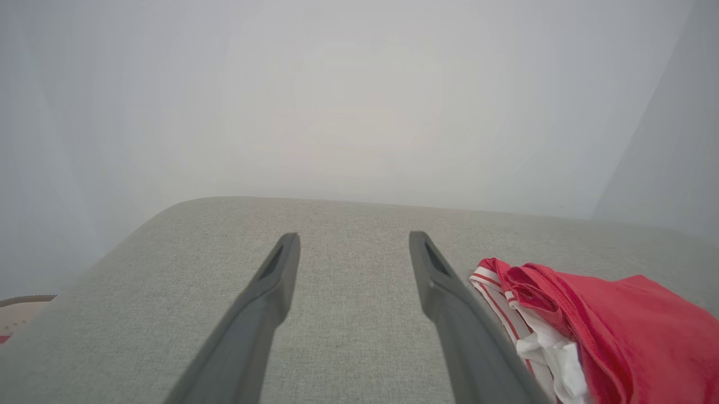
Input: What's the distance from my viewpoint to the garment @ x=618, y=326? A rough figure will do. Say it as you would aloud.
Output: Two hundred fifteen millimetres.
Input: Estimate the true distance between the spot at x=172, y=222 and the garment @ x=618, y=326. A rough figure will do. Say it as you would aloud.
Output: Five hundred thirty-six millimetres.
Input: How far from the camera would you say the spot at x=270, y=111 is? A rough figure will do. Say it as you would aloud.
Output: Five hundred ninety-two millimetres.
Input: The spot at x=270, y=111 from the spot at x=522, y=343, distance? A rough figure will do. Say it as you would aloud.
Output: Five hundred seventy-six millimetres.
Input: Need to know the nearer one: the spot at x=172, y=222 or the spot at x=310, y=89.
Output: The spot at x=172, y=222.
